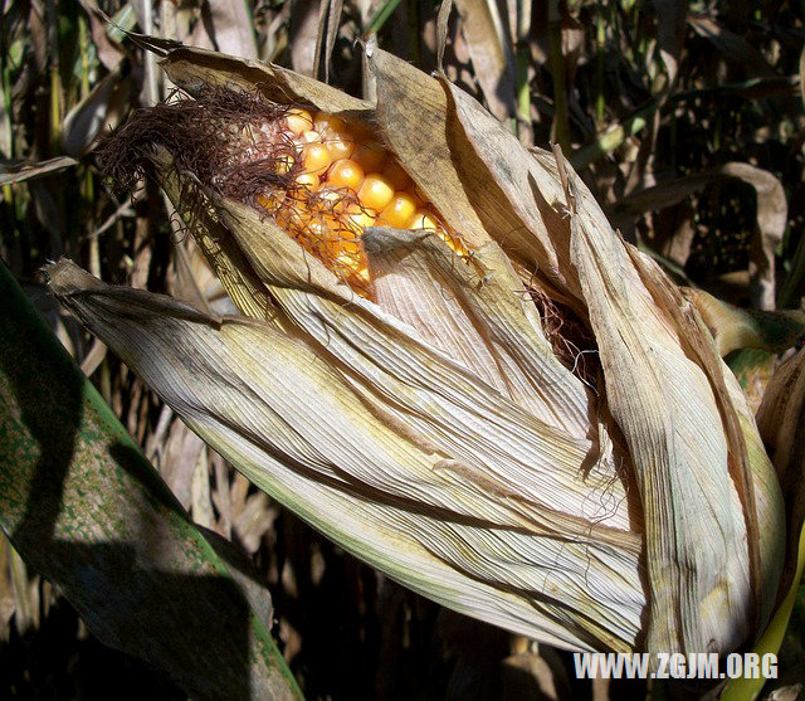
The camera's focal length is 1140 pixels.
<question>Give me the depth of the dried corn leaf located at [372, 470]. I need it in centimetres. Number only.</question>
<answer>32.3</answer>
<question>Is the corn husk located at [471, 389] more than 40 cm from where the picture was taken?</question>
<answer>Nope.</answer>
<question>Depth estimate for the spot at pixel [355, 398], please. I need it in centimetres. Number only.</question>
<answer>32.0</answer>
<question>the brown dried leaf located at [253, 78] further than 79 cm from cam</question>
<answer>Nope.</answer>
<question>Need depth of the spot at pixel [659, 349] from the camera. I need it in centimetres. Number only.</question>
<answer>31.9</answer>
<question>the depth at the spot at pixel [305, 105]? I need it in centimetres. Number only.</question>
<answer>32.8</answer>
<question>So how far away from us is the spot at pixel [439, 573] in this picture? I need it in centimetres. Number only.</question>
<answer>34.8</answer>
